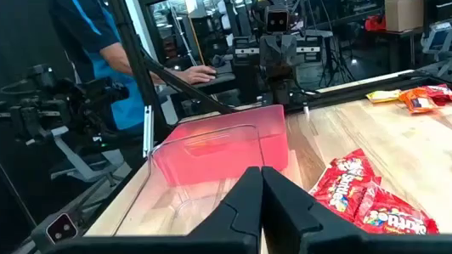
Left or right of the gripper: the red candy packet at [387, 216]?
right
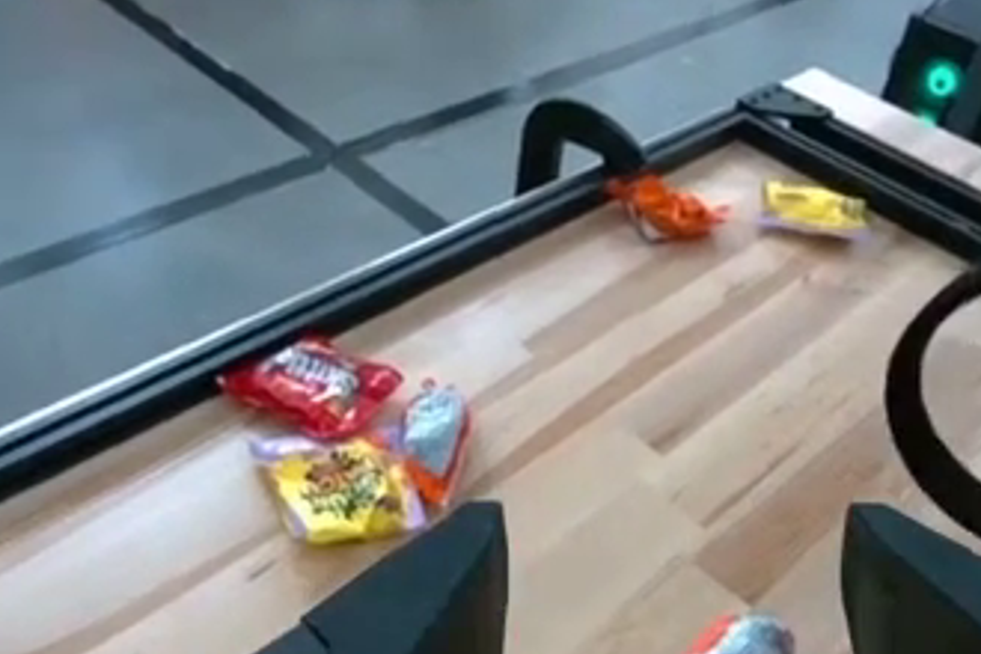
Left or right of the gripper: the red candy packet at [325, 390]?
left
